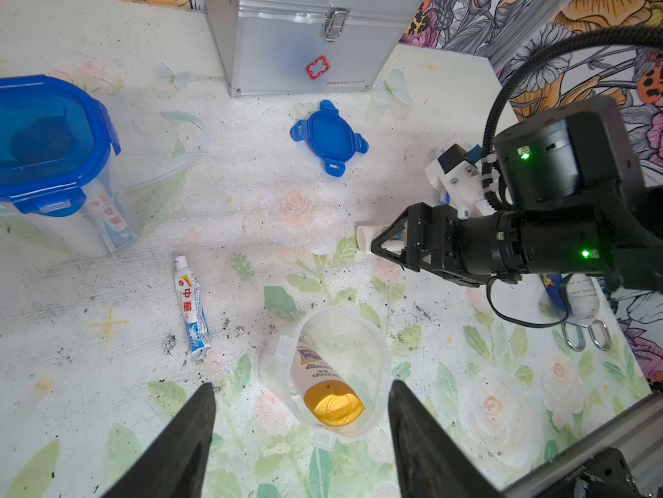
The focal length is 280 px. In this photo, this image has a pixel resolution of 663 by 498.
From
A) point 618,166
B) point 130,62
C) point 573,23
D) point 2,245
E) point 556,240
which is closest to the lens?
point 618,166

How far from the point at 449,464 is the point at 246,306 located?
279mm

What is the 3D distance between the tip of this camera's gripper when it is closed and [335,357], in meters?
0.253

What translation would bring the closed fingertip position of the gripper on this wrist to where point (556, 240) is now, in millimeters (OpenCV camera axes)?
(170, -54, 121)

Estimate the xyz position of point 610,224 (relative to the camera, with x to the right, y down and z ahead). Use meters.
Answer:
(0.172, -0.015, 0.191)

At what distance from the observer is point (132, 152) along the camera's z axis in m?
0.313

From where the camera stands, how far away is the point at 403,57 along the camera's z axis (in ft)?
1.919

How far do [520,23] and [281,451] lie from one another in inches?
36.27

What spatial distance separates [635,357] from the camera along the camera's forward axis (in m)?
0.557

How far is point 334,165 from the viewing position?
0.417m

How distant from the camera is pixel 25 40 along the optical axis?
0.990 feet

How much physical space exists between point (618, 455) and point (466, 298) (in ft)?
0.944

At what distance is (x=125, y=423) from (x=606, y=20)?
967 mm

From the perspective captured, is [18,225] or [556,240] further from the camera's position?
[18,225]

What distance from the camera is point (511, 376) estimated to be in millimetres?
434

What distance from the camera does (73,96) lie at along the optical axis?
0.169 m

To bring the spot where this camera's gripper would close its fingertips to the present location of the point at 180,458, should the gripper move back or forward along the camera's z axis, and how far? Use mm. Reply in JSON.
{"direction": "back", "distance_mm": 28}

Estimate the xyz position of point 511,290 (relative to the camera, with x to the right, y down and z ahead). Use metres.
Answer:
(0.291, 0.062, 0.490)

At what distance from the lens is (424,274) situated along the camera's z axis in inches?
16.90

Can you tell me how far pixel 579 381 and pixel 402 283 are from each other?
1.095ft

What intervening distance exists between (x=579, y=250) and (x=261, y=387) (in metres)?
0.293

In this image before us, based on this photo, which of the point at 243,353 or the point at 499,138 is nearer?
the point at 499,138

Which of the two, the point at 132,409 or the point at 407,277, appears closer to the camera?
the point at 132,409

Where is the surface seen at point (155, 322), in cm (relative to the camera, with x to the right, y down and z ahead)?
(-18.2, 7.1, 27.3)

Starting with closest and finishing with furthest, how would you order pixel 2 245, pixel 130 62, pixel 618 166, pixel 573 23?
1. pixel 618 166
2. pixel 2 245
3. pixel 130 62
4. pixel 573 23

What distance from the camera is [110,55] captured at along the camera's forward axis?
339 mm

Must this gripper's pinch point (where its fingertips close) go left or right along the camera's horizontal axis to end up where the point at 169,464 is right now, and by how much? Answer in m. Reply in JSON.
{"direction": "left", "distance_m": 0.028}
